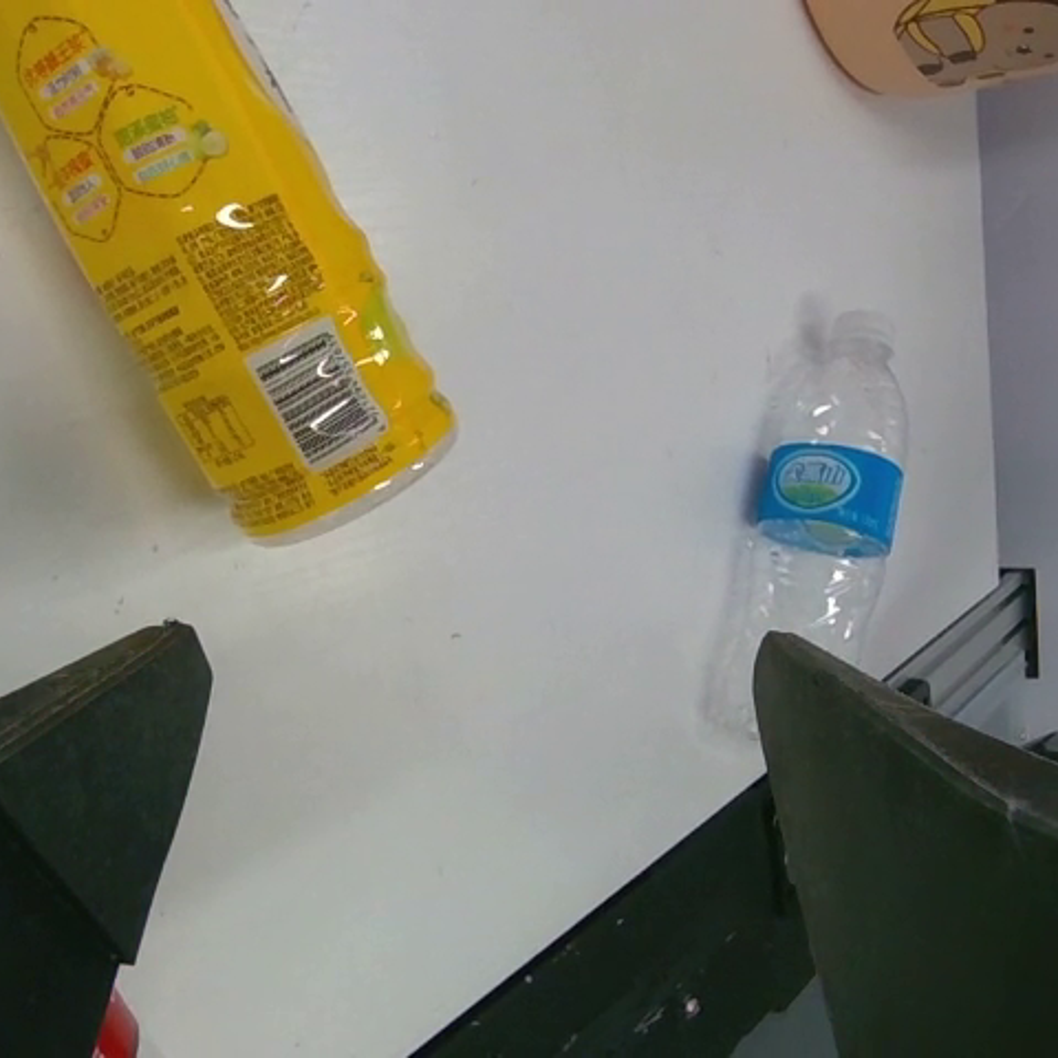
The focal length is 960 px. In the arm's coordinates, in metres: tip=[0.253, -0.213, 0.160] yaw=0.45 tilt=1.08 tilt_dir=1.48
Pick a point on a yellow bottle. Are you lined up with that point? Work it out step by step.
Yellow bottle: at (210, 232)
Where the gripper would land if it went straight down: (104, 584)
Gap right in the picture: about 0.000 m
Gap up in the picture: about 0.083 m
Picture right, in the arm's axes = (cos(yaw), sin(yaw)) = (cos(0.45), sin(0.45)) = (0.900, 0.435)
Picture up, in the arm's axes = (-sin(yaw), cos(yaw)) = (-0.435, 0.900)
Move = gap right * picture right + gap up * picture up = 0.000 * (0.900, 0.435) + 0.083 * (-0.435, 0.900) = (-0.036, 0.075) m
Target = tip + move = (0.253, -0.213) + (-0.036, 0.075) = (0.217, -0.138) m
Distance to move = sqrt((-0.036)^2 + 0.075^2) = 0.083 m
Lined up (within 0.02 m)? 0.083 >= 0.02, so no
